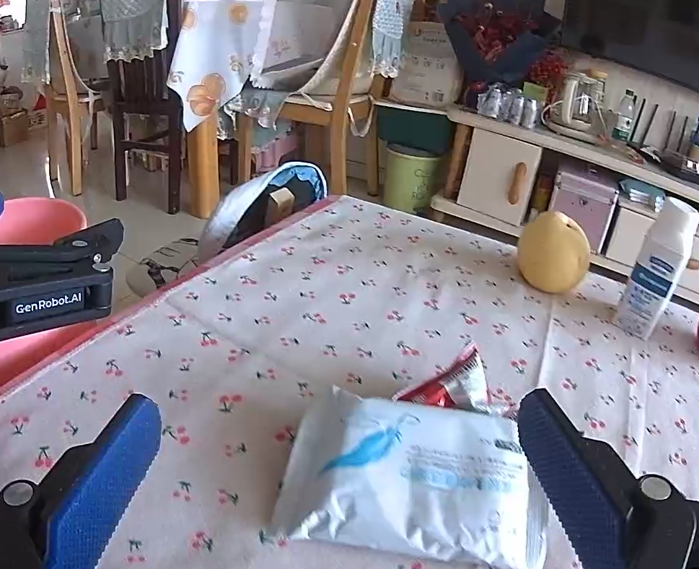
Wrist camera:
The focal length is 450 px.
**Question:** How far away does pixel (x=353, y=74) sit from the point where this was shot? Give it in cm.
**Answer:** 131.1 centimeters or so.

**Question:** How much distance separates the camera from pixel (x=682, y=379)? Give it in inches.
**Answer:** It's about 12.6 inches away.

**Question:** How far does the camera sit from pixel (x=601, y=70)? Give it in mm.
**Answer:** Pixel (x=601, y=70) sits about 1297 millimeters away.

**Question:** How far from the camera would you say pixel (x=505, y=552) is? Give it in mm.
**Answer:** Pixel (x=505, y=552) sits about 183 millimeters away.

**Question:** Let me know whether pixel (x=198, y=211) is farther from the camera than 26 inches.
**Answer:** yes

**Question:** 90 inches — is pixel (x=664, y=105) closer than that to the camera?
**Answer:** yes

